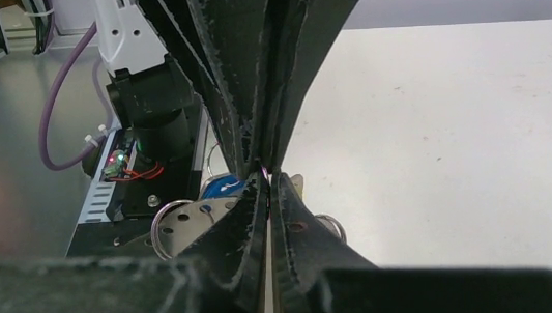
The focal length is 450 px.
From the viewpoint of this photo, the spot at pixel x=461, y=66 is 0.62 metres away.
From the viewpoint of this photo, the spot at pixel x=364, y=246 is 0.44 metres away.
From the viewpoint of this photo, the spot at pixel x=396, y=141 is 0.53 metres away.
From the viewpoint of this photo, the spot at pixel x=98, y=186 is 0.51 metres away.
From the viewpoint of this photo, the spot at pixel x=203, y=35 is 0.10 metres away.
From the viewpoint of this photo, the spot at pixel x=277, y=238 is 0.09 metres away.
From the lens, the spot at pixel x=401, y=31 is about 0.69 metres away.
As the crow flies, the spot at pixel x=203, y=35 to the spot at pixel x=364, y=246 is 0.37 metres.
